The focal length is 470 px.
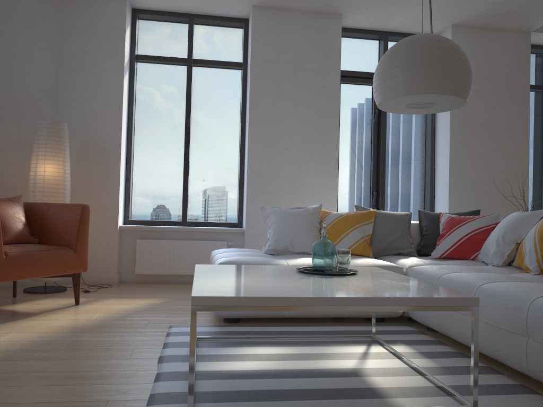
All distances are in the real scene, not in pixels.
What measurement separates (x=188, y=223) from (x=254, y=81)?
1719mm

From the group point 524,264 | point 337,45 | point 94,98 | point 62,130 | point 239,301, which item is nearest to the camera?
point 239,301

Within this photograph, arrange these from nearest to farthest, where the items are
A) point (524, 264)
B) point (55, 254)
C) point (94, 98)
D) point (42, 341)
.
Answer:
point (42, 341)
point (524, 264)
point (55, 254)
point (94, 98)

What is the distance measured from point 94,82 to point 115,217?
1390mm

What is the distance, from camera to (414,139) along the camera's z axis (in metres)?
5.79

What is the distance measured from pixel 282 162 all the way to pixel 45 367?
332 cm

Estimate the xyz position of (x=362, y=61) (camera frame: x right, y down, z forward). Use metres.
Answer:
(1.10, -1.72, 5.71)

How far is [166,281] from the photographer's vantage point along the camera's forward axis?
498 cm

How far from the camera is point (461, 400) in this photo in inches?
73.4

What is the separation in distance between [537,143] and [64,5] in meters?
5.80

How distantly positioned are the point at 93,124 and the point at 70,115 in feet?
0.77

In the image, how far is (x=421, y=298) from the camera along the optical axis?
177 cm

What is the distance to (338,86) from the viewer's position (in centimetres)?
517

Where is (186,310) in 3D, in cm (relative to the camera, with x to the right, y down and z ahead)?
(-65, 82, 360)

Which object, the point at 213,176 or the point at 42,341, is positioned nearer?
the point at 42,341

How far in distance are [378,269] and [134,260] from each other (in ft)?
9.99

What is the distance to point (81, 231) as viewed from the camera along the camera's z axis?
12.0 feet

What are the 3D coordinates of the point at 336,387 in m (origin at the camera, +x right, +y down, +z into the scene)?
(0.28, 0.78, 2.00)

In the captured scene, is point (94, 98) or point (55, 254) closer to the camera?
point (55, 254)

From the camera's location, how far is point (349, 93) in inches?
223

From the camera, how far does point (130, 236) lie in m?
4.95

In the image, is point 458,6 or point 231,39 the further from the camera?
point 231,39

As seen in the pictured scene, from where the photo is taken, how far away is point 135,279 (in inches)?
194
